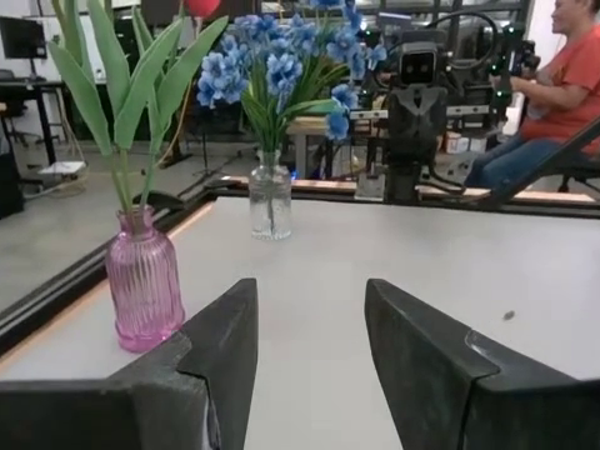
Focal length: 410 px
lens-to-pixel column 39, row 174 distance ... 3766 mm
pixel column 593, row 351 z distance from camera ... 373 mm
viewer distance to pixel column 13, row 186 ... 3160 mm
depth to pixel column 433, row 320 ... 81 mm
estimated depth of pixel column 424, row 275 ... 500 mm
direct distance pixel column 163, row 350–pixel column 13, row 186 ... 3888 mm
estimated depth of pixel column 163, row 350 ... 66 mm
